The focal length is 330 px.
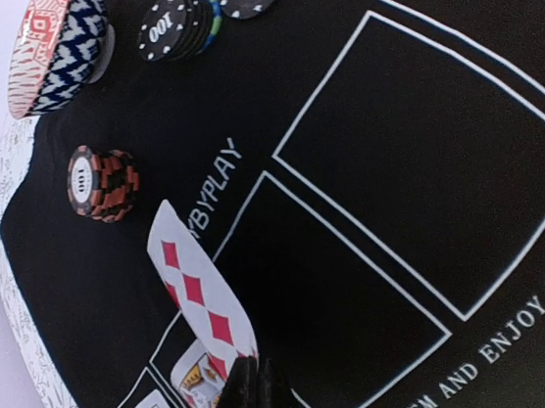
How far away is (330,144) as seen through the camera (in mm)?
121

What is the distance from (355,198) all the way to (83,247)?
202 millimetres

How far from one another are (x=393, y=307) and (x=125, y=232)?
0.511ft

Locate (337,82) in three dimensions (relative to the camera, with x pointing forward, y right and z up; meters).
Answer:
(0.118, 0.025, 0.045)

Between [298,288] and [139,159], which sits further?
[139,159]

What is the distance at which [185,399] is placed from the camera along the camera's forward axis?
0.170 m

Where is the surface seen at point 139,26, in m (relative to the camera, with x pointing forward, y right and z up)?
(0.181, -0.084, 0.114)

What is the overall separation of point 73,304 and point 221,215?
18.4 cm

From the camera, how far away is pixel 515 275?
88 millimetres

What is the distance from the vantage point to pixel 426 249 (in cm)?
10.4

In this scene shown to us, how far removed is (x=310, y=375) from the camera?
128 mm

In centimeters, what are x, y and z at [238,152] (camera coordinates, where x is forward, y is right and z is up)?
(14.3, -1.5, 2.2)

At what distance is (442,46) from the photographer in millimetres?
97

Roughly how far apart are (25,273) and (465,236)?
1.203 feet

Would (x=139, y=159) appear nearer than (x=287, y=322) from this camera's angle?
No

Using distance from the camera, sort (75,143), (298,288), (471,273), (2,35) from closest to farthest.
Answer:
(471,273), (298,288), (75,143), (2,35)

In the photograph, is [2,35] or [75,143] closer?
[75,143]

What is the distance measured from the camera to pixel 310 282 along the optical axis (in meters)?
0.127

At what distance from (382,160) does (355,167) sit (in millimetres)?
10

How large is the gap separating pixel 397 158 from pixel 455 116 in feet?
0.082

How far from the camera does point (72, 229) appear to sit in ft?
0.758

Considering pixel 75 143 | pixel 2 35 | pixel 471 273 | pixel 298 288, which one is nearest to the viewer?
pixel 471 273

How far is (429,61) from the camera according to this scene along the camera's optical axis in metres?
0.100
